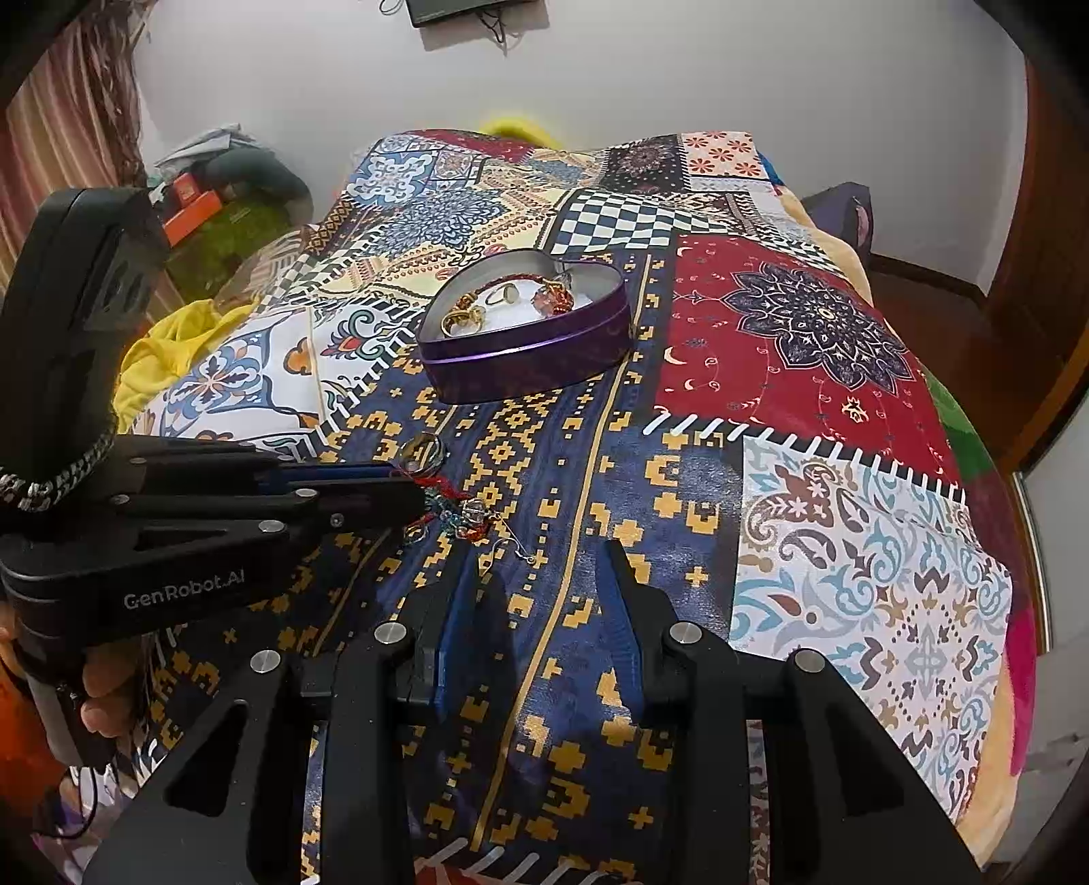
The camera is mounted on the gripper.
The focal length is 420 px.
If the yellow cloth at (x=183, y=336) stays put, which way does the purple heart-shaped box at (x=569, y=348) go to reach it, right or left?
Left.
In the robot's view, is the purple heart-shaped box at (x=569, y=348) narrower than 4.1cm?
No.
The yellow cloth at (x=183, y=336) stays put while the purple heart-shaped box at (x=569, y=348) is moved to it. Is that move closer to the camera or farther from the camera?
Farther.
